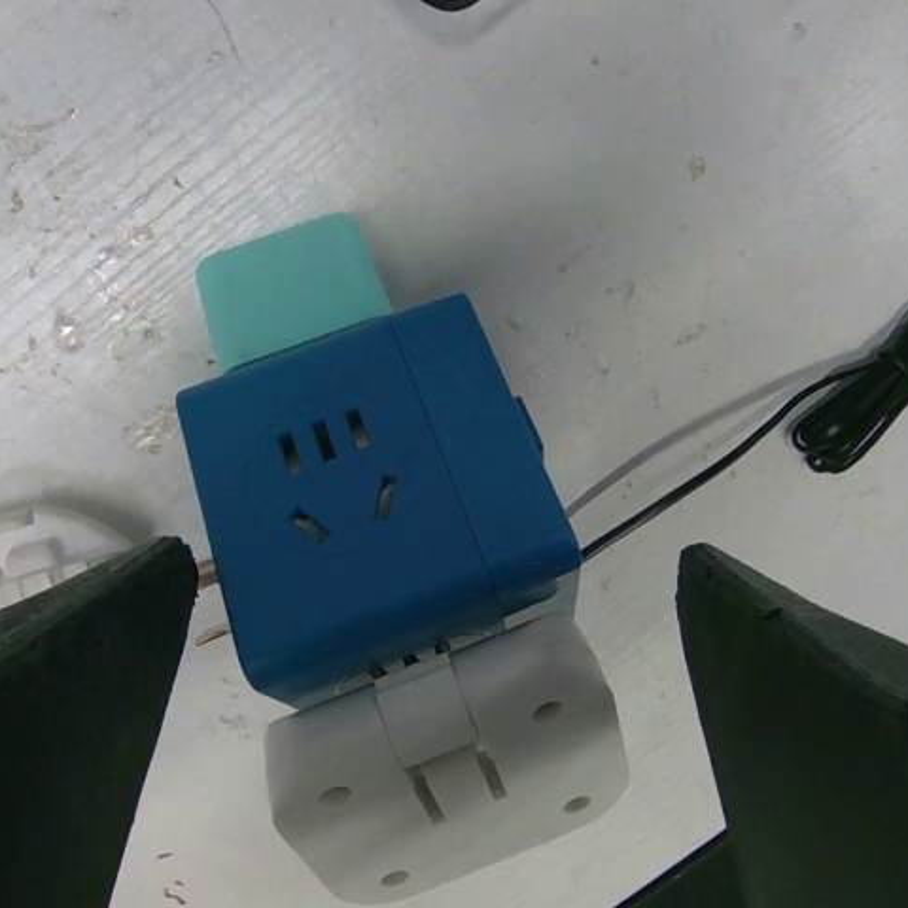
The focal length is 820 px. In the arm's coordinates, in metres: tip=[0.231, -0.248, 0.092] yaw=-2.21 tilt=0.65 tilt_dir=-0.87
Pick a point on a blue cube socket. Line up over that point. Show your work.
Blue cube socket: at (373, 500)
Going straight down, the gripper lands at: (432, 556)
Error right in the picture ≈ -0.011 m
Error up in the picture ≈ 0.013 m
Picture right, in the arm's axes = (cos(yaw), sin(yaw)) = (cos(-2.21), sin(-2.21)) = (-0.597, -0.803)
Picture up, in the arm's axes = (-sin(yaw), cos(yaw)) = (0.803, -0.597)
Move = error right × picture right + error up × picture up = -0.011 × (-0.597, -0.803) + 0.013 × (0.803, -0.597) = (0.017, 0.001) m
Target = tip + move = (0.231, -0.248) + (0.017, 0.001) = (0.248, -0.247) m
Length of the move = √(0.017² + 0.001²) = 0.017 m
Lined up to begin with (within 0.02 m)? 0.017 < 0.02, so yes
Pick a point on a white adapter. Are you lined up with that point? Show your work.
White adapter: at (449, 748)
Going straight down, the gripper lands at: (432, 556)
Error right in the picture ≈ 0.000 m
Error up in the picture ≈ -0.031 m
Picture right, in the arm's axes = (cos(yaw), sin(yaw)) = (cos(-2.21), sin(-2.21)) = (-0.597, -0.803)
Picture up, in the arm's axes = (-sin(yaw), cos(yaw)) = (0.803, -0.597)
Move = error right × picture right + error up × picture up = 0.000 × (-0.597, -0.803) + (-0.031) × (0.803, -0.597) = (-0.025, 0.019) m
Target = tip + move = (0.231, -0.248) + (-0.025, 0.019) = (0.206, -0.229) m
Length of the move = √((-0.025)² + 0.019²) = 0.031 m
Lined up (within 0.02 m)? 0.031 ≥ 0.02, so no
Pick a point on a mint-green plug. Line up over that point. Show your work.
Mint-green plug: at (290, 292)
Going straight down, the gripper lands at: (432, 556)
Error right in the picture ≈ -0.026 m
Error up in the picture ≈ 0.045 m
Picture right, in the arm's axes = (cos(yaw), sin(yaw)) = (cos(-2.21), sin(-2.21)) = (-0.597, -0.803)
Picture up, in the arm's axes = (-sin(yaw), cos(yaw)) = (0.803, -0.597)
Move = error right × picture right + error up × picture up = -0.026 × (-0.597, -0.803) + 0.045 × (0.803, -0.597) = (0.052, -0.006) m
Target = tip + move = (0.231, -0.248) + (0.052, -0.006) = (0.283, -0.254) m
Length of the move = √(0.052² + (-0.006)²) = 0.052 m
Lined up to begin with (within 0.02 m)? 0.052 ≥ 0.02, so no
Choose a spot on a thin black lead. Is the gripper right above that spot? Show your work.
Thin black lead: at (874, 379)
Going straight down, the gripper lands at: (432, 556)
Error right in the picture ≈ 0.138 m
Error up in the picture ≈ 0.018 m
Picture right, in the arm's axes = (cos(yaw), sin(yaw)) = (cos(-2.21), sin(-2.21)) = (-0.597, -0.803)
Picture up, in the arm's axes = (-sin(yaw), cos(yaw)) = (0.803, -0.597)
Move = error right × picture right + error up × picture up = 0.138 × (-0.597, -0.803) + 0.018 × (0.803, -0.597) = (-0.068, -0.122) m
Target = tip + move = (0.231, -0.248) + (-0.068, -0.122) = (0.163, -0.370) m
Length of the move = √((-0.068)² + (-0.122)²) = 0.140 m
Lined up (within 0.02 m)? 0.140 ≥ 0.02, so no
